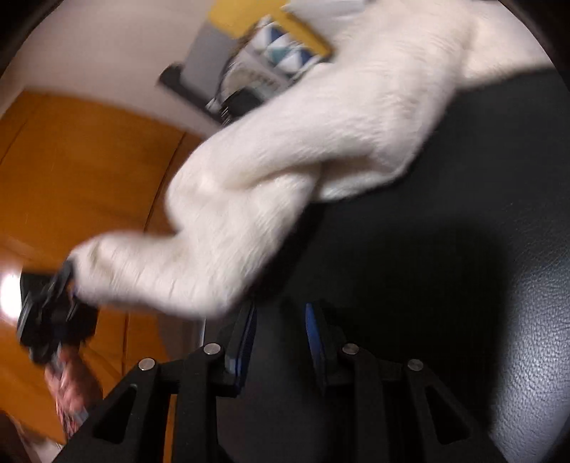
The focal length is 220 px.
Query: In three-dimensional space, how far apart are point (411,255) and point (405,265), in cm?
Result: 0.6 centimetres
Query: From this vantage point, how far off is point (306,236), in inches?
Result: 7.0 inches
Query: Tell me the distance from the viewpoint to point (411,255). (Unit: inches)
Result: 4.0 inches
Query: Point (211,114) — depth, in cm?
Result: 94.2 centimetres
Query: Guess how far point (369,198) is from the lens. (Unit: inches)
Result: 5.4 inches
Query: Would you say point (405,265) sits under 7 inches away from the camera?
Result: yes
